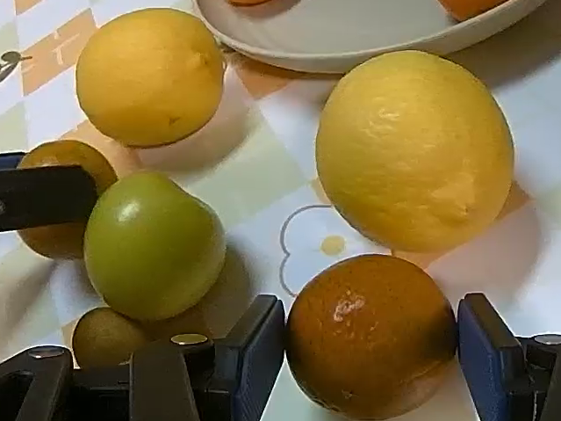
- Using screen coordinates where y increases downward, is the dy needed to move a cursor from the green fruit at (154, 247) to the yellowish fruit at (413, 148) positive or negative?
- negative
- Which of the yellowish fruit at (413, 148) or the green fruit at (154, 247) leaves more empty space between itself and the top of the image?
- the green fruit
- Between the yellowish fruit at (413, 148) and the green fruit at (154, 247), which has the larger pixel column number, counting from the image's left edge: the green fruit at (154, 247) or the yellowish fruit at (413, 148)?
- the yellowish fruit
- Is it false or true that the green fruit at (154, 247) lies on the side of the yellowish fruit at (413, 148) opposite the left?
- false
